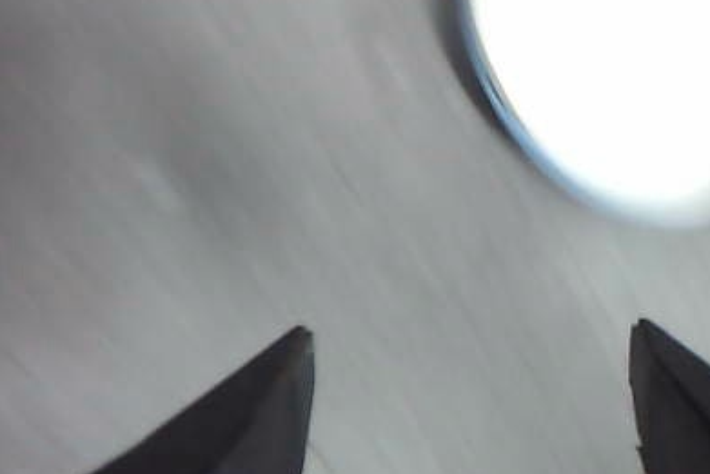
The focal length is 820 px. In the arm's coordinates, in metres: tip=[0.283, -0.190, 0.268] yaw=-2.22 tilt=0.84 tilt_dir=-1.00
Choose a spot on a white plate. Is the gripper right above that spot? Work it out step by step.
White plate: pixel (625, 31)
Where the gripper would land: (263, 456)
Error right in the picture ≈ 0.179 m
Error up in the picture ≈ 0.231 m
Picture right, in the arm's axes = (cos(yaw), sin(yaw)) = (cos(-2.22), sin(-2.22)) = (-0.605, -0.797)
Picture up, in the arm's axes = (-sin(yaw), cos(yaw)) = (0.797, -0.605)
Move = error right × picture right + error up × picture up = 0.179 × (-0.605, -0.797) + 0.231 × (0.797, -0.605) = (0.076, -0.282) m
New position = tip + move = (0.283, -0.190) + (0.076, -0.282) = (0.359, -0.472) m
Length of the move = √(0.076² + (-0.282)²) = 0.292 m
Lined up (within 0.02 m)? 0.292 ≥ 0.02, so no
